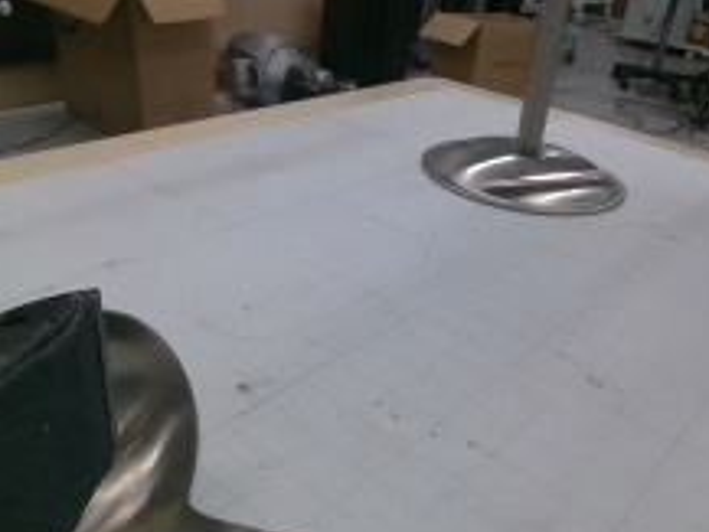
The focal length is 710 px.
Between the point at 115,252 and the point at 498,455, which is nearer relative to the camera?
the point at 498,455

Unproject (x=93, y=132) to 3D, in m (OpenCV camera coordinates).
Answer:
(-0.886, -0.454, 2.432)

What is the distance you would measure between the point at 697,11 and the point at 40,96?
3758mm

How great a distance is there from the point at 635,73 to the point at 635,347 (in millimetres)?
3999

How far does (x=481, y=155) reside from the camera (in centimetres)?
53.3

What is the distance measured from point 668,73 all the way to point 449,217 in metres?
3.94

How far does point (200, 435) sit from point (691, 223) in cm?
37.1

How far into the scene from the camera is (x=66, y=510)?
0.08 m

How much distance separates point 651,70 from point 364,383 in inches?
161.65

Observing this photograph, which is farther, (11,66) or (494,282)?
(11,66)

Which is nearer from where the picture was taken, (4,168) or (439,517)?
(439,517)

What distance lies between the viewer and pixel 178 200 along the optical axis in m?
0.43

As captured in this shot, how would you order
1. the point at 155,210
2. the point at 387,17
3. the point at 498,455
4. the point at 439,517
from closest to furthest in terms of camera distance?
the point at 439,517 < the point at 498,455 < the point at 155,210 < the point at 387,17

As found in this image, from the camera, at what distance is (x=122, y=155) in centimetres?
50.1

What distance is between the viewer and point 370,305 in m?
0.34

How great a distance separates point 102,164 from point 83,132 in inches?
83.45

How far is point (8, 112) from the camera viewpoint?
2530 millimetres

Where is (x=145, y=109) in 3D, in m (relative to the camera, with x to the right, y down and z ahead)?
(-0.653, -0.491, 2.242)

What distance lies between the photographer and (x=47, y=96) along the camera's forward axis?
2616 millimetres

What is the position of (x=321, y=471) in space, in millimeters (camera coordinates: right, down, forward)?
(-11, 69, 237)

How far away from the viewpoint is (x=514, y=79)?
3.17m

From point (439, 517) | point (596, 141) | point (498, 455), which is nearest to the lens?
point (439, 517)

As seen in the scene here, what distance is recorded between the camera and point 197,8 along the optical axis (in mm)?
2143
